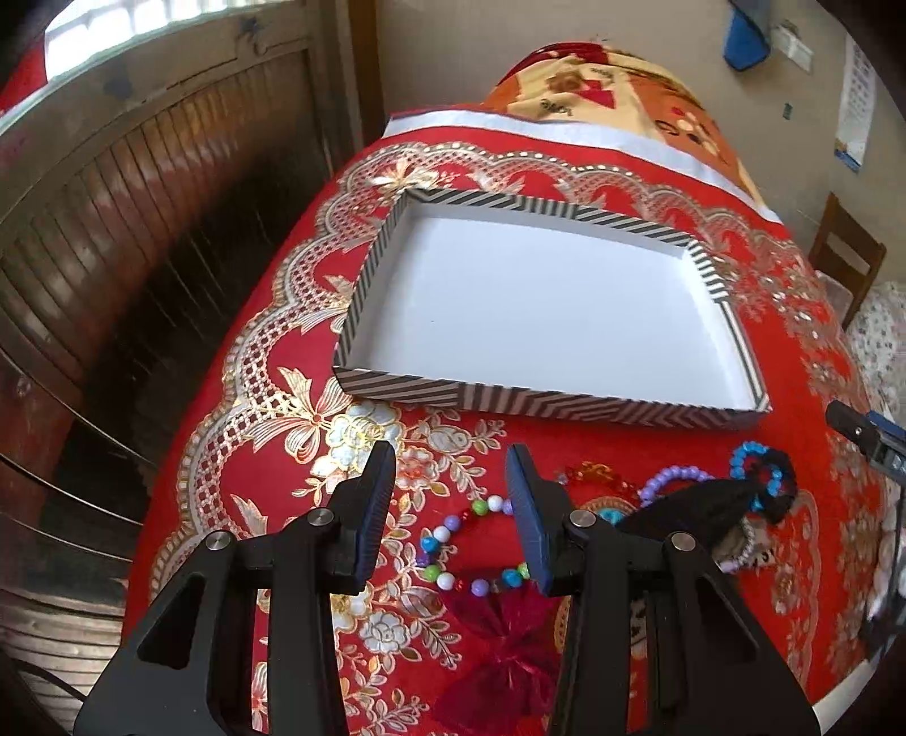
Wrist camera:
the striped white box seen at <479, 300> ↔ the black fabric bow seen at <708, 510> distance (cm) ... 22.5
